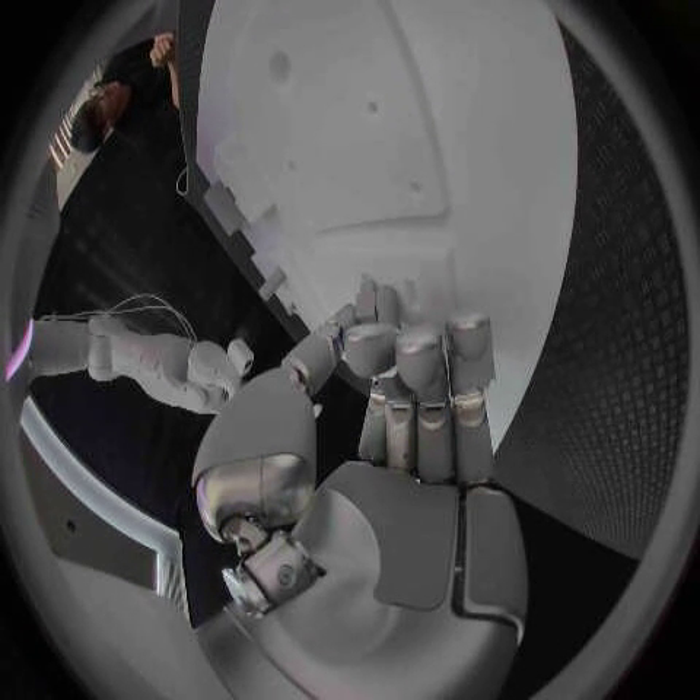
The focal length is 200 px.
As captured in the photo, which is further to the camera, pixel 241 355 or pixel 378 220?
pixel 241 355

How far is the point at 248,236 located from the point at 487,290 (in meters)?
0.311

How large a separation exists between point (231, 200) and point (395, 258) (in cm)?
22.2

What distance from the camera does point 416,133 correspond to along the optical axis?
2.04 inches

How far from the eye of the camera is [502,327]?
91 millimetres

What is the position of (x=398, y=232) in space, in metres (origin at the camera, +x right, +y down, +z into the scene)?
(0.025, -0.051, 0.099)

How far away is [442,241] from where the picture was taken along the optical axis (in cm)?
8.5

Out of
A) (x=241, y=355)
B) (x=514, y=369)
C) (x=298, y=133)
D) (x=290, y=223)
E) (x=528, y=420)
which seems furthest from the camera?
(x=241, y=355)

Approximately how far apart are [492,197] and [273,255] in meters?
0.228

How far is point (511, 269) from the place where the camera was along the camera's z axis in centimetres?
6.8

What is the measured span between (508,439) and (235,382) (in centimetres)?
40.7

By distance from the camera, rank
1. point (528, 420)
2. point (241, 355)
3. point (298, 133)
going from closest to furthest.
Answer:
point (298, 133) < point (528, 420) < point (241, 355)

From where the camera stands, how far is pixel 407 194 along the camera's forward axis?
0.072 metres

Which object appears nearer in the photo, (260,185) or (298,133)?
(298,133)

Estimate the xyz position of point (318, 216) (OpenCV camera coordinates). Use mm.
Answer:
(-23, -73, 123)

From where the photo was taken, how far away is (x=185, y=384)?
0.921 ft

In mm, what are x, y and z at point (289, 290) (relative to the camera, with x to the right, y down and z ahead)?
(-91, -69, 272)

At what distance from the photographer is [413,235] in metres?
0.094

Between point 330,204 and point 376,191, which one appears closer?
point 376,191

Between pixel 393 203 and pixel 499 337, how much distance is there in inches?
3.26

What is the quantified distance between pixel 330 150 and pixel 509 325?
117 millimetres

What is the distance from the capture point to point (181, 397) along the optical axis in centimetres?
27.7

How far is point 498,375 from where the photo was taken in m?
0.117
